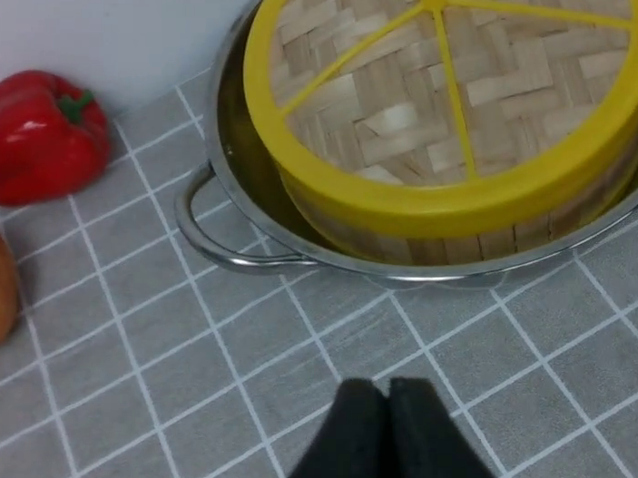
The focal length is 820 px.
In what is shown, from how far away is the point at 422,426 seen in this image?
3.88 inches

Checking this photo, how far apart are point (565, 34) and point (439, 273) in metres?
0.14

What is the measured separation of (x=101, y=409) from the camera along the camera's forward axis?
17.95 inches

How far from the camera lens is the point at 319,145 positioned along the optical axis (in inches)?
16.23

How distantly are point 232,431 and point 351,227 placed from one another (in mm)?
123

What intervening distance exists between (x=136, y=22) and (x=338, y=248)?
223 mm

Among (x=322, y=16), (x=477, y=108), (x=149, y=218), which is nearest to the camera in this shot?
(x=477, y=108)

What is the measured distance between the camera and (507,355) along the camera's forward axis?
41.7 cm

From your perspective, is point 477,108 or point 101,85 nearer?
point 477,108

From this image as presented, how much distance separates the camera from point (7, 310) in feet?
1.58

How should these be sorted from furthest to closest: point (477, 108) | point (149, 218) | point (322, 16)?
point (149, 218), point (322, 16), point (477, 108)

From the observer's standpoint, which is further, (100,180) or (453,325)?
(100,180)

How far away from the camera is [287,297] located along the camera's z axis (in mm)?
466

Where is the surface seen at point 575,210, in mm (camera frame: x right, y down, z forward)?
(126, -14, 396)

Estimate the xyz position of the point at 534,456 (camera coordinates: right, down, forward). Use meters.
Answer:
(0.102, 0.104, 0.385)

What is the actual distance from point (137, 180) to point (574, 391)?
0.31 meters

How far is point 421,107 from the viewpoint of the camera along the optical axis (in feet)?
1.30

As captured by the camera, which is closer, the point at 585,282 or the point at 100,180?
the point at 585,282

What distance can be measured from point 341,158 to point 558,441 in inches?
6.78

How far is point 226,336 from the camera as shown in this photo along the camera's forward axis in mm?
463

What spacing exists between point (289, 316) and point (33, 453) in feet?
0.51

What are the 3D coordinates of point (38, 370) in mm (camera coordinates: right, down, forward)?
(-159, 75, 479)

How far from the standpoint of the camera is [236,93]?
0.48m
